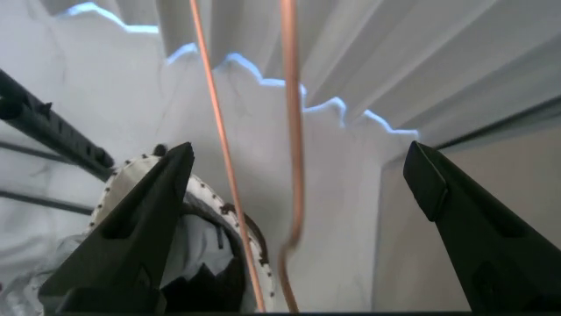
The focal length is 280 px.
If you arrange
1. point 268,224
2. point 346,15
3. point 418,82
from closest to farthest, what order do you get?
point 346,15
point 418,82
point 268,224

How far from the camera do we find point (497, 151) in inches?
31.86

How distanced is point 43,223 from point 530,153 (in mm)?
1416

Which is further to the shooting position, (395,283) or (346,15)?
(395,283)

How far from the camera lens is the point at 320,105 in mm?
1224

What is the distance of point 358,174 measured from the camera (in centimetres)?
119.6

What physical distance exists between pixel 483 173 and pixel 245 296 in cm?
76.9

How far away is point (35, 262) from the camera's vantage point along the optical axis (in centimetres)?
84.6

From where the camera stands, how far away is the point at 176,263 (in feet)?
2.703

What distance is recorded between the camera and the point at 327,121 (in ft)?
4.008

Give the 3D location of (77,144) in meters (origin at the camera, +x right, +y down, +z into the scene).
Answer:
(-0.294, -0.021, 0.412)

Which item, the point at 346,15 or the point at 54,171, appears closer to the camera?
the point at 346,15

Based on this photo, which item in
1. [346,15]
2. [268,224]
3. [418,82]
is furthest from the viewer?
[268,224]

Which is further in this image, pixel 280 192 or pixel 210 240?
pixel 280 192

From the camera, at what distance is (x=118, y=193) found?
0.583m

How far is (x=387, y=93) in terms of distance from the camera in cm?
100.0

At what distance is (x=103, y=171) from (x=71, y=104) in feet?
2.116

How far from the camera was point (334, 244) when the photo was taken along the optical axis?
1.091m

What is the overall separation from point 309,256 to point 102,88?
38.62 inches

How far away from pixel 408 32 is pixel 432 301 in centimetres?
78.1

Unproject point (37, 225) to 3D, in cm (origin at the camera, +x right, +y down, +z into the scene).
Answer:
(-74.9, 20.7, 87.1)

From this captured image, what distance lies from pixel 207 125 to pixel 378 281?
2.881 ft

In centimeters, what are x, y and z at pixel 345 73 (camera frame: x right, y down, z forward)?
(23.3, -29.5, 98.0)
